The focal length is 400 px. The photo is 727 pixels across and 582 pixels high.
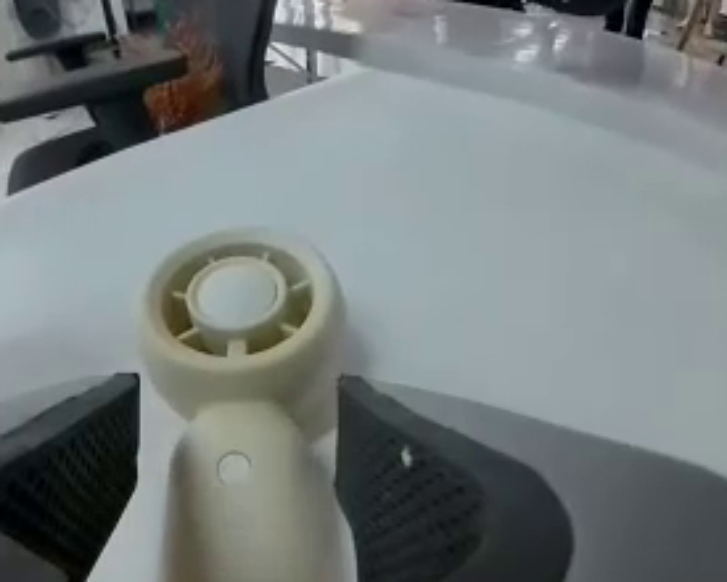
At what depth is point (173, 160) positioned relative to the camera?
27.0cm

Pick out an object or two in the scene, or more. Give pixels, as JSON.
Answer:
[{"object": "fan", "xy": [236, 490]}]

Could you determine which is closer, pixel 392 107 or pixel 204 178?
pixel 204 178

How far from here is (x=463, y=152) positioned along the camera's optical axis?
30.7 centimetres

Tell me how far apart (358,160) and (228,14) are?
1.606 ft

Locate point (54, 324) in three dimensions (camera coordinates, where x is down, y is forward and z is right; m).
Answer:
(0.023, 0.155, -0.142)

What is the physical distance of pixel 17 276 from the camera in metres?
0.17

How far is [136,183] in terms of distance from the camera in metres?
0.24

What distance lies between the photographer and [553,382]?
17.2 cm

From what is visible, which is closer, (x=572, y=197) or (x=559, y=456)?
(x=559, y=456)

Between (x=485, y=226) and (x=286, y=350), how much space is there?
167mm

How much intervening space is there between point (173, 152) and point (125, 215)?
8.8cm

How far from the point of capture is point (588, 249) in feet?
0.76

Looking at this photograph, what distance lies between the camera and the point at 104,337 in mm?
157

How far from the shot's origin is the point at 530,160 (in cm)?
30.4

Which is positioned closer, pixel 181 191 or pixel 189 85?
pixel 181 191

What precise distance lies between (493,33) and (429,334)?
76.7cm

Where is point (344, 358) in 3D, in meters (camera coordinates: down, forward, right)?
(0.028, 0.171, -0.007)
